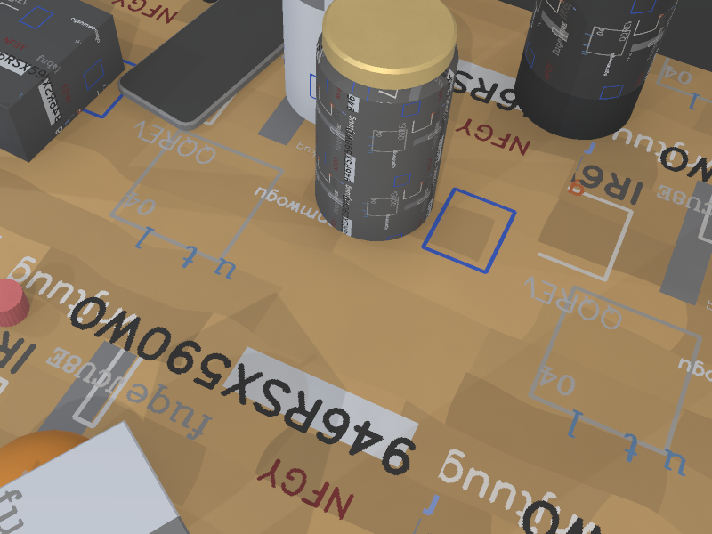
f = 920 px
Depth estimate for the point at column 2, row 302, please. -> 0.54 metres
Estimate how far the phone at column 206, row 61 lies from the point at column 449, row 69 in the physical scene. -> 0.24 metres
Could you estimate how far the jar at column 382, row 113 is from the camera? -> 0.49 metres
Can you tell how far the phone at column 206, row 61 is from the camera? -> 0.67 metres
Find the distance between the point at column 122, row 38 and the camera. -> 0.69 metres
